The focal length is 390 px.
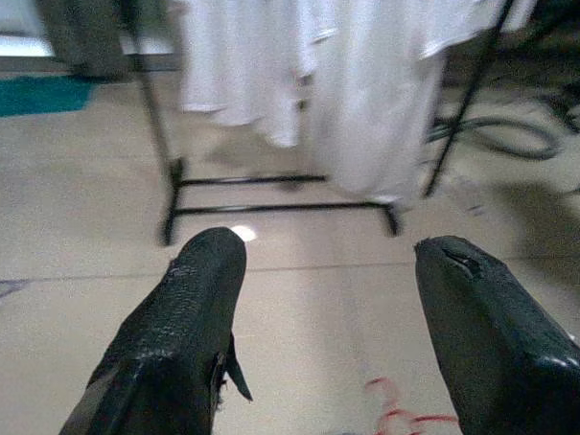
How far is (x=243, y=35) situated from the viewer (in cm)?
84.6

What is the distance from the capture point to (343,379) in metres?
0.799

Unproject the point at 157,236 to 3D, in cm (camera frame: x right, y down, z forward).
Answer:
(-35.5, 5.1, 105.0)

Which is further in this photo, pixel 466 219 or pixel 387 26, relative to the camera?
pixel 466 219

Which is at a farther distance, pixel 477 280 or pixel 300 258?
pixel 300 258

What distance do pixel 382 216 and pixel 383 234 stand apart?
7.4 cm

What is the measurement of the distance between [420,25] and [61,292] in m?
0.999

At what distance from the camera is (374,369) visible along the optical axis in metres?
0.816

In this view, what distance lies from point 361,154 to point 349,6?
358 mm

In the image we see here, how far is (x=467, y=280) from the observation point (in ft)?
0.242

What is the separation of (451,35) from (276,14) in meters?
0.347

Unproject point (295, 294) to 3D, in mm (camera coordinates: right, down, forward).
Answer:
(13, 184, 925)

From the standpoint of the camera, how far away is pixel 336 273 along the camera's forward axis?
37.76 inches

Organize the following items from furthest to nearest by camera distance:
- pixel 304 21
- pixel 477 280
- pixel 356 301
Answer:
pixel 356 301
pixel 304 21
pixel 477 280

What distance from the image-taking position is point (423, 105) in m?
0.910

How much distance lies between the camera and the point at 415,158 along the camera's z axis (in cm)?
99.7

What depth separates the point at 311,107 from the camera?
1063 mm

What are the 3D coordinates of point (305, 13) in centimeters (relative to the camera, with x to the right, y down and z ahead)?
(2.8, -38.1, 73.0)

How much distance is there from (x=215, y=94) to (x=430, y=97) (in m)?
0.520

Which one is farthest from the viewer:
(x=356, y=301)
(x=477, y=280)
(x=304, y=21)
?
(x=356, y=301)

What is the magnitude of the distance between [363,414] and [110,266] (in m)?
0.685

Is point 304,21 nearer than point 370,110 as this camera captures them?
Yes

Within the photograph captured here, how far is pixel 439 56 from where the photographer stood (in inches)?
33.07
